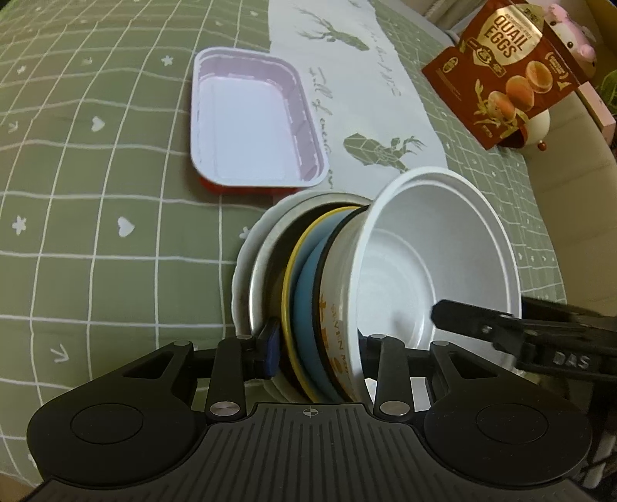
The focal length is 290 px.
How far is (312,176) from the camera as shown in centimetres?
23.6

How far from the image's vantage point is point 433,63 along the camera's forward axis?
53.2 cm

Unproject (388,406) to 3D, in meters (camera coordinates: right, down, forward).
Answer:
(0.019, 0.036, 0.061)

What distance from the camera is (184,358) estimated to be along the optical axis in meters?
0.08

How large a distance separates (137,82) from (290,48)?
219mm

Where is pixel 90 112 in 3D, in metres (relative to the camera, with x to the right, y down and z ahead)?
(-0.185, -0.120, 0.168)

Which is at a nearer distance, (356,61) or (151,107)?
(151,107)

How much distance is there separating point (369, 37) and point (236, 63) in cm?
38.7

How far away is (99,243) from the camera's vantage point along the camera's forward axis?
0.15m

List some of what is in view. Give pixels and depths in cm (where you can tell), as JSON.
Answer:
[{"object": "blue plate", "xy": [304, 285]}, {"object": "white plate", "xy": [246, 266]}, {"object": "white-and-lilac rectangular tray", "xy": [251, 123], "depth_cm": 24.6}, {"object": "white paper bowl", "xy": [435, 266], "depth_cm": 17.7}]

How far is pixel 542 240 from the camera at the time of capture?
60.5cm

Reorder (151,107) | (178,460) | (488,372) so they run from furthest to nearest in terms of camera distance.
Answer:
1. (151,107)
2. (488,372)
3. (178,460)

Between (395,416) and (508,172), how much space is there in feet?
2.55

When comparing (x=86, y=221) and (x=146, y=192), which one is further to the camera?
(x=146, y=192)

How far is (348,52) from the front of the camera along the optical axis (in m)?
0.39

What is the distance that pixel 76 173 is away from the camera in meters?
0.15

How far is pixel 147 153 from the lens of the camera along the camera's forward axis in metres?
0.19

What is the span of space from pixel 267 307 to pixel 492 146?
2.426 feet
